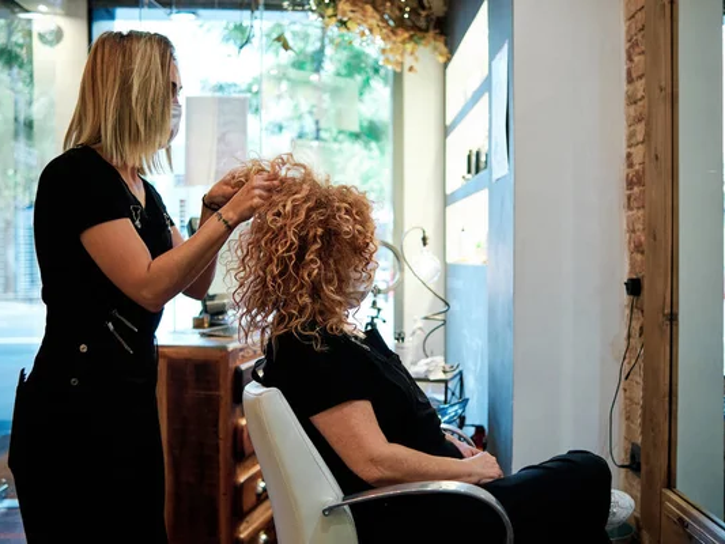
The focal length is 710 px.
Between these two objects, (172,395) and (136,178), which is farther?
(172,395)

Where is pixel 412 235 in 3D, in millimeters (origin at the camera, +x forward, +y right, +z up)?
(5044, 356, 255)

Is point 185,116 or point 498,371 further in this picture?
point 185,116

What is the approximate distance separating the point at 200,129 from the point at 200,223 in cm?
236

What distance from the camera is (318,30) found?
16.8ft

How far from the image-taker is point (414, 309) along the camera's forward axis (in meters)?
5.05

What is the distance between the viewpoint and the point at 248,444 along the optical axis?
253cm

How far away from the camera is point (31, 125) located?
3.72m

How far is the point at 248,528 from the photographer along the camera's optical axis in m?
2.54

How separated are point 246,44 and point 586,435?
2859 millimetres

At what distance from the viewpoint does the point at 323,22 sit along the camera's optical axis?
193 inches

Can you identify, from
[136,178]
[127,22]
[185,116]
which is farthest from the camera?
[127,22]

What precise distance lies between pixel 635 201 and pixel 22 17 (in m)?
3.13

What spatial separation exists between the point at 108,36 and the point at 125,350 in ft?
2.15

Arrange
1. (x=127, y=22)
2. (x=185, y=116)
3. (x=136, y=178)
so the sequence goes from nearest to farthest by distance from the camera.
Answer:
(x=136, y=178), (x=185, y=116), (x=127, y=22)

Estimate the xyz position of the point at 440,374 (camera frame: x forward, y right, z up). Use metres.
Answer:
(3.57, 0.39, -0.51)

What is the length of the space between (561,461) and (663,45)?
1498 millimetres

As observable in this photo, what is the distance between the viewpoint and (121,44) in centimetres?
147

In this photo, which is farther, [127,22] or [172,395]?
[127,22]

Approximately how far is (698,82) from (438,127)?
2835mm

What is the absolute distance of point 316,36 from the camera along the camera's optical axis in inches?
203

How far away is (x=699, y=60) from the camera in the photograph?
2.29 metres

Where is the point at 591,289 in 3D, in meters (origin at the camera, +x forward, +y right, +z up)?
(2.80, 0.90, -0.07)
